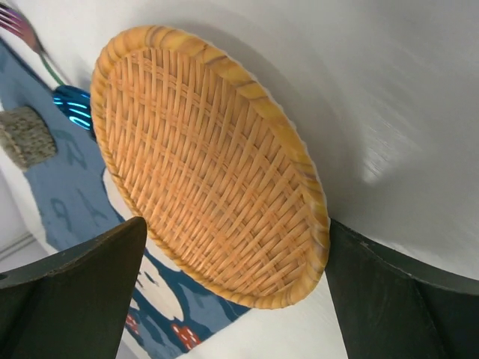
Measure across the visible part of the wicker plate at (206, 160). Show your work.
Physical span ~ 15.7 cm
Edges: (118, 35), (303, 297)
Span in the image = sqrt((303 - 118)**2 + (297 - 35)**2) = 321 px
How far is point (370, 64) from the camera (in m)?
0.101
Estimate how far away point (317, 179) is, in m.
0.114
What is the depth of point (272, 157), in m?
0.130
